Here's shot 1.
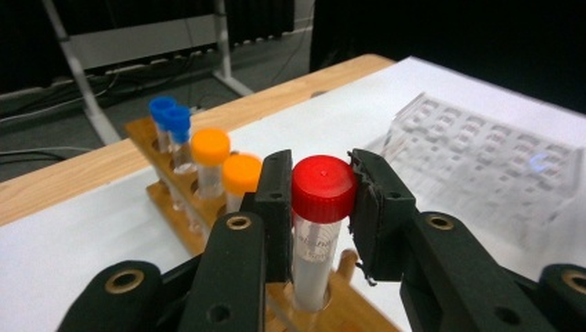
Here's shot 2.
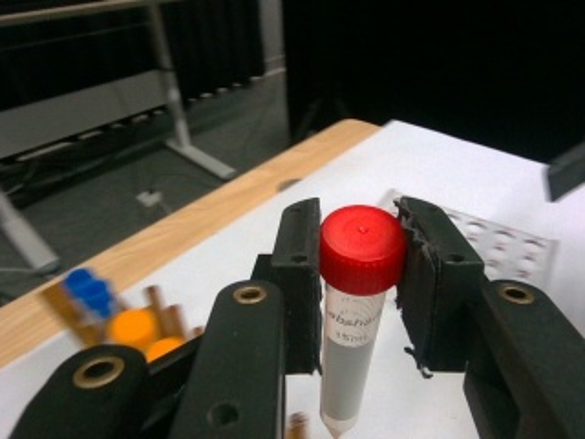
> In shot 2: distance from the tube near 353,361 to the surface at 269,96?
approx. 2572 mm
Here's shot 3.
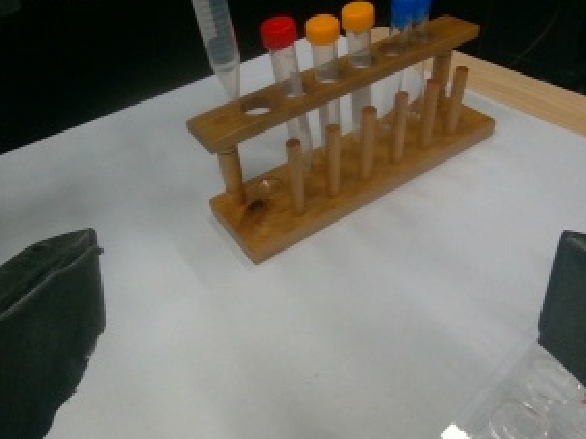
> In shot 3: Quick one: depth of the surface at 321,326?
approx. 269 mm
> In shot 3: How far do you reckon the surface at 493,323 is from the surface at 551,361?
approx. 33 mm
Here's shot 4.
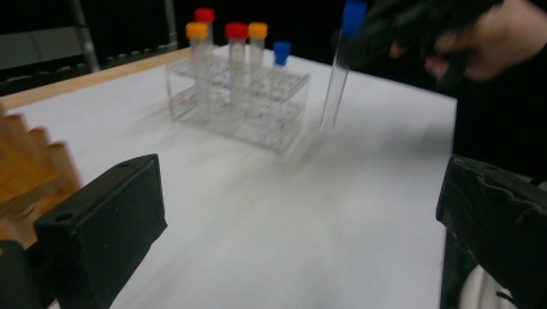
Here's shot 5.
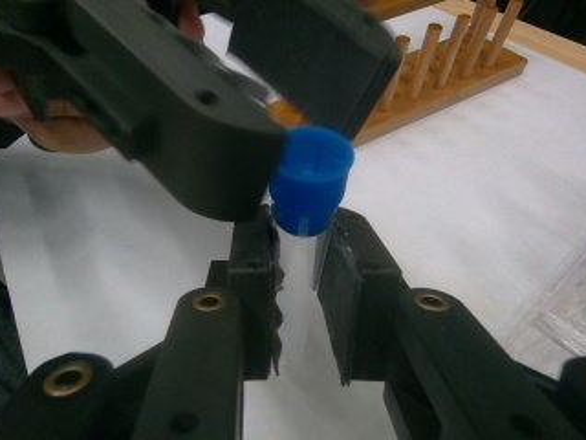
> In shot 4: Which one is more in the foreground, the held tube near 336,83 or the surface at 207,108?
the held tube near 336,83
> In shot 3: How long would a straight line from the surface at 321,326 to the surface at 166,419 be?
approx. 100 mm
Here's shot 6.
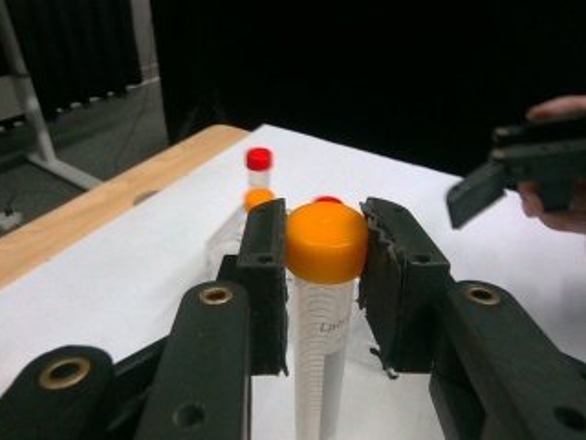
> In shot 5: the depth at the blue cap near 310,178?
approx. 62 mm
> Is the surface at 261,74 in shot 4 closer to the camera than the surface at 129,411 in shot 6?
no
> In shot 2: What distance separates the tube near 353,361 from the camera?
approx. 107 mm
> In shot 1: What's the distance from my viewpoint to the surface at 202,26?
approx. 1626 mm
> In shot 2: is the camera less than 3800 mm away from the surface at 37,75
yes
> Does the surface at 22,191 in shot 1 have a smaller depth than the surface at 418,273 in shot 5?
no
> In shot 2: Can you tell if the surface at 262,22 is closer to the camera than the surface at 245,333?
no
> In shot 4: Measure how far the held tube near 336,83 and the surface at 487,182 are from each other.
approx. 186 mm
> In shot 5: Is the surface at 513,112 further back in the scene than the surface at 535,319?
yes
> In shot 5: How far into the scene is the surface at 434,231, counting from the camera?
approx. 262 mm
